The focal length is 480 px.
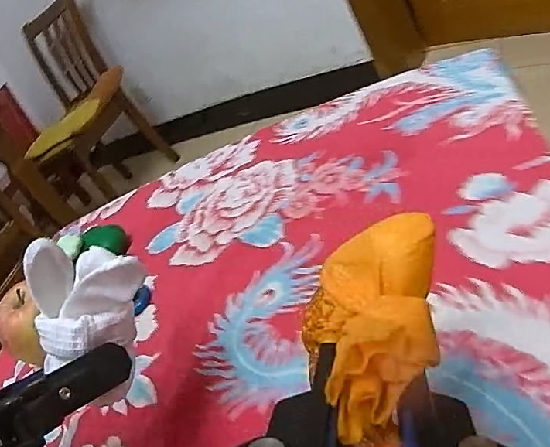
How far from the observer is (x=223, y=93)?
6.235 feet

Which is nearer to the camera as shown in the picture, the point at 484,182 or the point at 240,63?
the point at 484,182

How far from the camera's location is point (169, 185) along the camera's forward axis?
0.505m

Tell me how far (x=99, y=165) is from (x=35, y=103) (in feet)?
1.919

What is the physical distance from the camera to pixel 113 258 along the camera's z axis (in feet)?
0.658

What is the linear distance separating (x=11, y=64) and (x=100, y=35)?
0.824m

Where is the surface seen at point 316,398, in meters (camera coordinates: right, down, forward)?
(0.008, 0.036, 0.093)

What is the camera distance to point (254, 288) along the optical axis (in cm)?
30.7

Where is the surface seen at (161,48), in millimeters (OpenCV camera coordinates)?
(-490, -711, 1833)

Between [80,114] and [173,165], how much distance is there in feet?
1.630

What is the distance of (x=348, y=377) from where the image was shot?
9.0cm

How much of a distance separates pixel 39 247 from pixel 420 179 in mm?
227

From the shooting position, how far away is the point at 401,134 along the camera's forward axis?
344 millimetres

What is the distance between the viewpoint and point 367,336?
93 millimetres

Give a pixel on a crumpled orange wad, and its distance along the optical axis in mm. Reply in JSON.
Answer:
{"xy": [378, 321], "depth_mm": 97}

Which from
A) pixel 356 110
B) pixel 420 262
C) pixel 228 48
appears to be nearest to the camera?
pixel 420 262

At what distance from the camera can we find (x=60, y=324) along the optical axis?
7.71 inches
